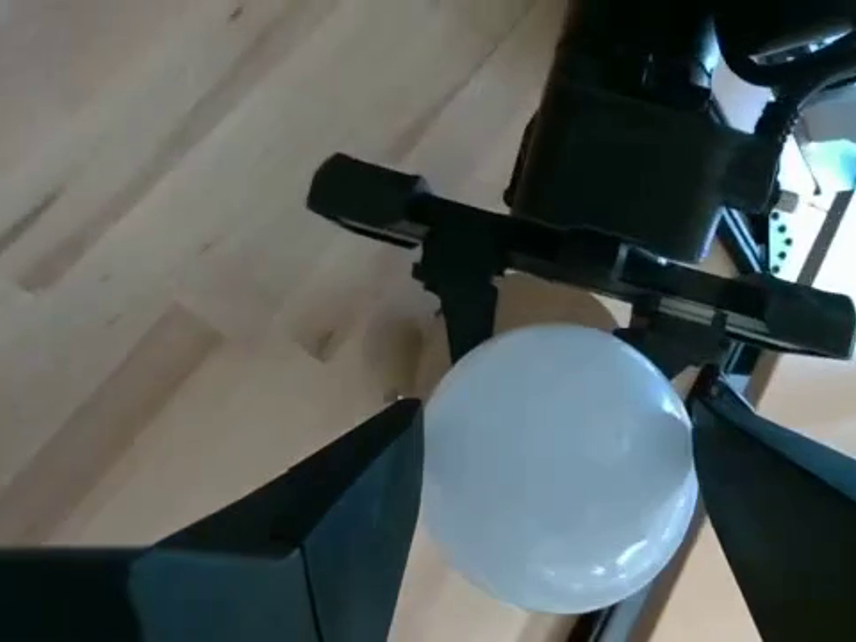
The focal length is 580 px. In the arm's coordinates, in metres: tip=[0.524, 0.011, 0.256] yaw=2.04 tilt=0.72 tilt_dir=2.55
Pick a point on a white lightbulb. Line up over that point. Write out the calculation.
White lightbulb: pixel (560, 466)
Going straight down, the gripper lands at: (563, 421)
Gap right in the picture ≈ -0.004 m
Gap up in the picture ≈ -0.007 m
Picture right, in the arm's axes = (cos(yaw), sin(yaw)) = (cos(2.04), sin(2.04)) = (-0.452, 0.892)
Picture up, in the arm's axes = (-sin(yaw), cos(yaw)) = (-0.892, -0.452)
Move = gap right × picture right + gap up × picture up = -0.004 × (-0.452, 0.892) + (-0.007) × (-0.892, -0.452) = (0.008, 0.000) m
New position = tip + move = (0.524, 0.011) + (0.008, 0.000) = (0.532, 0.011) m
Distance to move = √(0.008² + 0.000²) = 0.008 m
Lined up already (within 0.02 m)? 0.008 < 0.02, so yes
